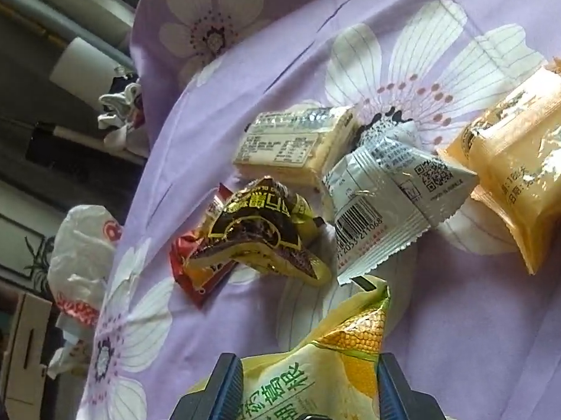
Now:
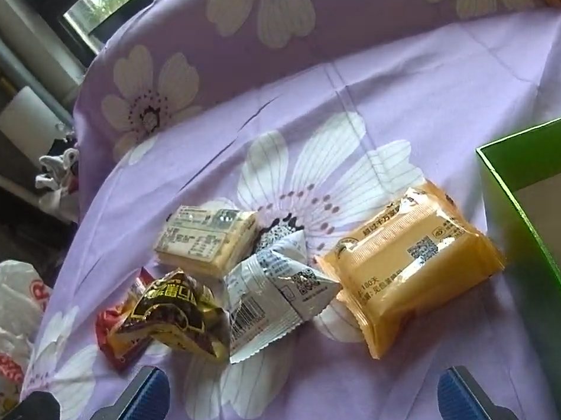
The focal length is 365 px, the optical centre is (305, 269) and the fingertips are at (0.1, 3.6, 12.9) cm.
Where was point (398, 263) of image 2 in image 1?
[549, 150]
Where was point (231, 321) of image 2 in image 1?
[337, 231]
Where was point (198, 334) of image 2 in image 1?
[294, 251]
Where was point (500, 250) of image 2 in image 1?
out of view
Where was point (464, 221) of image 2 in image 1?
out of view
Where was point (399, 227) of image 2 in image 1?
[542, 107]
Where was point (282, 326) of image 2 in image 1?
[405, 233]
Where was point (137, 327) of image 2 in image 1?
[217, 249]
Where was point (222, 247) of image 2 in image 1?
[315, 148]
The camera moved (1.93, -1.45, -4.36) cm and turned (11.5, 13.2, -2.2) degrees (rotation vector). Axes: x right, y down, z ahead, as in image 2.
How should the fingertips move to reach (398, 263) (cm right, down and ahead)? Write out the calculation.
Match in image 1: (549, 150)
Lens distortion: too large to triangulate
Estimated depth ≈ 17.9 cm
Right of the camera = (x - centre x) * depth / focal length = (398 - 305) * 17.9 / 365 = 4.6 cm
Down from the camera = (y - centre y) * depth / focal length = (263 - 269) * 17.9 / 365 = -0.3 cm
From the fingertips = (right, down, depth) - fingertips = (4.6, -0.3, 17.9) - (0.1, 3.6, 12.9) = (4.5, -3.9, 5.0) cm
If I closed now, would that point be between the fingertips? no
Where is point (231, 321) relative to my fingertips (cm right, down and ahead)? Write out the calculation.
Match in image 1: (337, 231)
Lens distortion: too large to triangulate
Estimated depth ≈ 20.0 cm
Right of the camera = (x - centre x) * depth / focal length = (231 - 305) * 20.0 / 365 = -4.1 cm
Down from the camera = (y - centre y) * depth / focal length = (321 - 269) * 20.0 / 365 = 2.8 cm
From the fingertips = (right, down, depth) - fingertips = (-4.1, 2.8, 20.0) - (0.1, 3.6, 12.9) = (-4.2, -0.8, 7.1) cm
If I closed now, would that point be between the fingertips? no
